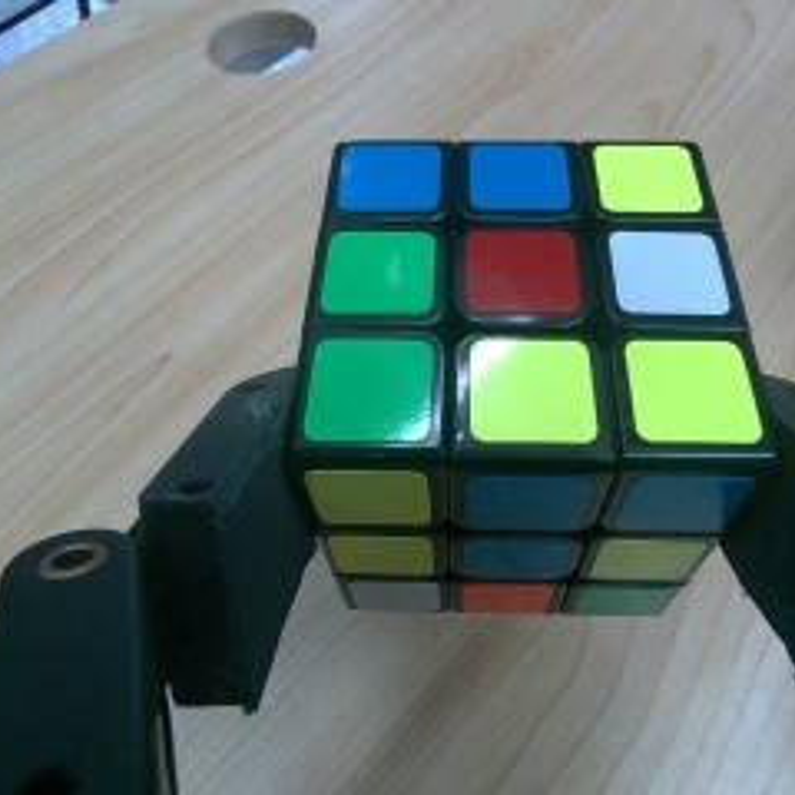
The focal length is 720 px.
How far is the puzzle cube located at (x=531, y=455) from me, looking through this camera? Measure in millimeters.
It's 82 mm away.

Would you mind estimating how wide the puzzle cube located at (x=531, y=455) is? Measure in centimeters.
5.6 cm, roughly.

